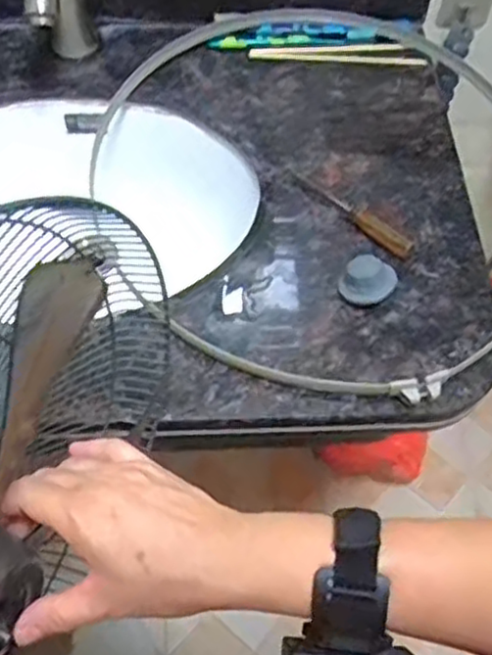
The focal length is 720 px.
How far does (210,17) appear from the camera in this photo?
0.83 metres

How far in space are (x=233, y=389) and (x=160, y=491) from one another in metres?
0.23

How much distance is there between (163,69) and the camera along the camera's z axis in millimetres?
796

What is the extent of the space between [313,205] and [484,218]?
0.65 metres

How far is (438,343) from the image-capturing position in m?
0.62

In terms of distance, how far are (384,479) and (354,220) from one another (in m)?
0.91

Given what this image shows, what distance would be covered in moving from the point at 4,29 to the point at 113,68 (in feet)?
0.42

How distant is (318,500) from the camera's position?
1.46 meters

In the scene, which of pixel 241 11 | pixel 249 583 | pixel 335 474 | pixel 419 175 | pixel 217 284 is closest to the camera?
pixel 249 583

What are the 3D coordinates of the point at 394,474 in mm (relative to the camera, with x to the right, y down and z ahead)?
(308, 305, 1469)

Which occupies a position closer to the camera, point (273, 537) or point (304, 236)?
point (273, 537)

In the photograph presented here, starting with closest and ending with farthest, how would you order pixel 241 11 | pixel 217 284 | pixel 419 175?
pixel 217 284, pixel 419 175, pixel 241 11

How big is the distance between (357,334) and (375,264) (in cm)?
6.3

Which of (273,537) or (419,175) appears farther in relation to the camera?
(419,175)

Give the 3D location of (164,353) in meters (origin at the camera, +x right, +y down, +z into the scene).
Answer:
(-0.069, 0.022, 0.602)

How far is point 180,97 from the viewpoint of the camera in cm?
78.3

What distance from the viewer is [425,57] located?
82.9 cm

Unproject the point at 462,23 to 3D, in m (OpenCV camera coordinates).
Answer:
(0.259, -0.363, 0.882)

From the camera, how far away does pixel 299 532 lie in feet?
1.15

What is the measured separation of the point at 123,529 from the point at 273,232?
399 millimetres

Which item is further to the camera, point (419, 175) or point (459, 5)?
point (459, 5)

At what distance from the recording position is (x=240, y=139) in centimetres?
75.5

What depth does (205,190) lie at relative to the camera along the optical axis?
2.620 ft
